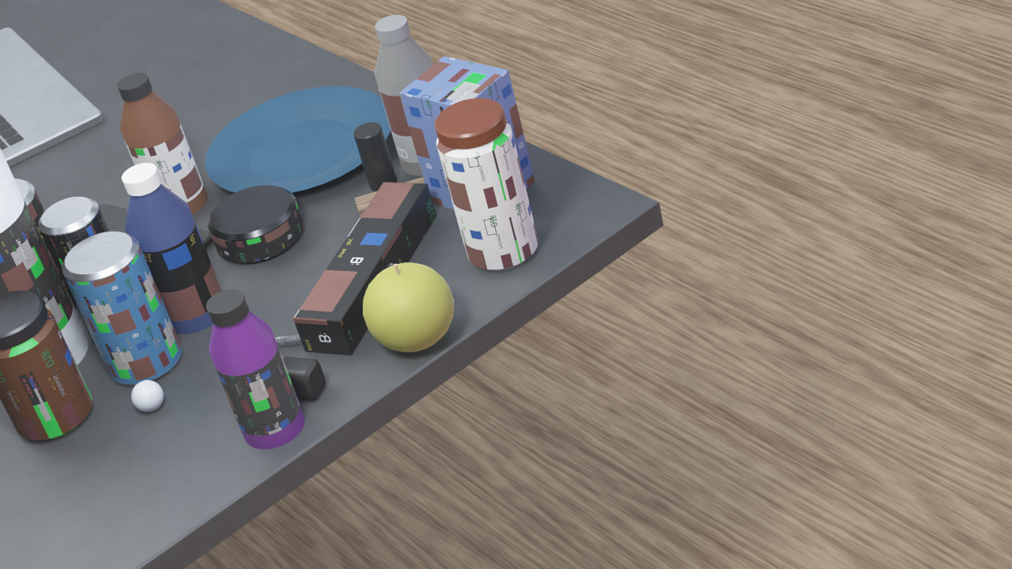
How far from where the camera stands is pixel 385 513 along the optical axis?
2236 millimetres

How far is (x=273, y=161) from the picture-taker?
5.569 feet

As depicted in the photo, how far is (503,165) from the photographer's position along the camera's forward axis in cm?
141.7

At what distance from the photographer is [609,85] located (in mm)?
2971

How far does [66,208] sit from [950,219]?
1.45 metres

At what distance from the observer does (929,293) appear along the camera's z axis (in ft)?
7.74

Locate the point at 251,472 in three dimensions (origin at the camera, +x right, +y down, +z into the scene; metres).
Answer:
(-0.201, 0.148, 1.337)

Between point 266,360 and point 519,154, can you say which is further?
point 519,154

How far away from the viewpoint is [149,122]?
5.233ft

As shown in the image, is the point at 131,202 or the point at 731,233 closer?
the point at 131,202

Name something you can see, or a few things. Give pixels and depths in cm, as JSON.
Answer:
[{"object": "plate", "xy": [294, 139], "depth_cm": 172.3}, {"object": "bottle", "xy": [252, 373], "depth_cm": 130.9}]

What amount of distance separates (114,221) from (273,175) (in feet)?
0.53

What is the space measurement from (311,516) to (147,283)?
89.8 centimetres

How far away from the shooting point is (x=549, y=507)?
2182 mm

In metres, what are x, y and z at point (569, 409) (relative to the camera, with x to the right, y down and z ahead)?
(0.087, 0.171, 2.323)

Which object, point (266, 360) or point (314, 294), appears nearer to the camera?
point (266, 360)

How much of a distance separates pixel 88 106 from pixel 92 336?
0.49 meters

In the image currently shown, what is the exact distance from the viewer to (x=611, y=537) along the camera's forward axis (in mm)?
2118
